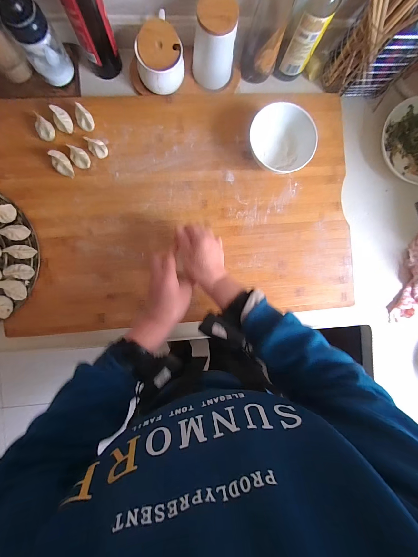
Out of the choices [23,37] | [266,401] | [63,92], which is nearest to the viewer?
[266,401]

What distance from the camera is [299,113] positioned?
0.442 m

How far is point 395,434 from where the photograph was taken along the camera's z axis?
225mm

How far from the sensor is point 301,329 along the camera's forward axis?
34.2 cm

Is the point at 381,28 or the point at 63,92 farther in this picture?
the point at 63,92

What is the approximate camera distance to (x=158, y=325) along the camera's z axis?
35.3cm

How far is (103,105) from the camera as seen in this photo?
487 mm

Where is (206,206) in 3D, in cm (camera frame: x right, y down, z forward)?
(-0.5, -14.3, 48.6)

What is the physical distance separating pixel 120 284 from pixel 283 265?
0.328 meters

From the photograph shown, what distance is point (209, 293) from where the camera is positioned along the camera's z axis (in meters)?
0.371

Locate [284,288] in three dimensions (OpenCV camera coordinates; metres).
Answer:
(0.155, 0.020, 0.501)

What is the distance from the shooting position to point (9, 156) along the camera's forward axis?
459 millimetres

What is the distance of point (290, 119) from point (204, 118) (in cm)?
16.7

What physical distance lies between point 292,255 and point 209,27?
405mm

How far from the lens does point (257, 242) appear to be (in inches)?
19.60

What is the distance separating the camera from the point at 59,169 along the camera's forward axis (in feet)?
1.472

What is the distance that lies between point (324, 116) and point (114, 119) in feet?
1.409

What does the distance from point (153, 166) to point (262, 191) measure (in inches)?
8.71

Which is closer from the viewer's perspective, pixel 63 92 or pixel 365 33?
pixel 365 33

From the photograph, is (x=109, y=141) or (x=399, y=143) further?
(x=399, y=143)

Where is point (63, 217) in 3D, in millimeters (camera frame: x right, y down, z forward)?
(-278, -116, 467)

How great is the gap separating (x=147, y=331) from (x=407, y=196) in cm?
61.1

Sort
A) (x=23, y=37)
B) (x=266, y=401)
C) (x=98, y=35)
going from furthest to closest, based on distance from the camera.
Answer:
(x=98, y=35)
(x=23, y=37)
(x=266, y=401)
